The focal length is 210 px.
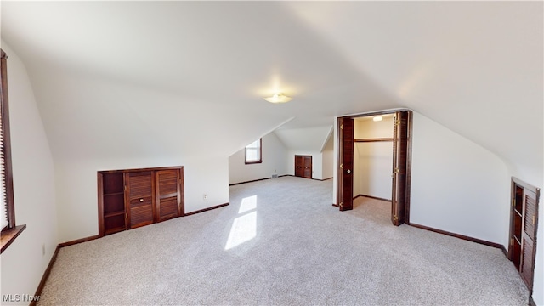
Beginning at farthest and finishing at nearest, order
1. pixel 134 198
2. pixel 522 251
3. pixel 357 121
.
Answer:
1. pixel 357 121
2. pixel 134 198
3. pixel 522 251

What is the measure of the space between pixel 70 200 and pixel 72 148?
80cm

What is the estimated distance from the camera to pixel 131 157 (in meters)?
3.40

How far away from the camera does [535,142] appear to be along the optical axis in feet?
4.30

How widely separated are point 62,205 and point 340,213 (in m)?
4.54

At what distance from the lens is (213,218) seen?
390 cm

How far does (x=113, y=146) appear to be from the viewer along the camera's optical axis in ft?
9.92

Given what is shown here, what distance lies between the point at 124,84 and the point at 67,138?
129cm

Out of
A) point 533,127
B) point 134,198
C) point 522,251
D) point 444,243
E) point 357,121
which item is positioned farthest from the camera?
point 357,121

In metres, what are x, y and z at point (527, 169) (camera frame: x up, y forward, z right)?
(-0.16, 1.95, 2.42)

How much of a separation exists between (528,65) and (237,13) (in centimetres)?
122

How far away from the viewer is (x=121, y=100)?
237 cm

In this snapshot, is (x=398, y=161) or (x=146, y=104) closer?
(x=146, y=104)

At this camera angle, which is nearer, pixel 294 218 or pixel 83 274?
pixel 83 274

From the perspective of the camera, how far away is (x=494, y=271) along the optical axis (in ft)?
7.46

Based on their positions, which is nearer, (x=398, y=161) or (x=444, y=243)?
(x=444, y=243)

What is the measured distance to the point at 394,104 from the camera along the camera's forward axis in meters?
3.23

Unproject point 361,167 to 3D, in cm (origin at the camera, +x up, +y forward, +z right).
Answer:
(-38, 552, 242)

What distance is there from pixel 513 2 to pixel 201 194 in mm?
4527

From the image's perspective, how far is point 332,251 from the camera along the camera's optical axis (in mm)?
2721

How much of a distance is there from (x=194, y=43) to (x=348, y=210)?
13.6ft

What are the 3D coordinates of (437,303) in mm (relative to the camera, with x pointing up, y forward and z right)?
(-1347, 1830, 1475)

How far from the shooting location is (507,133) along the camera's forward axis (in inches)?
59.6
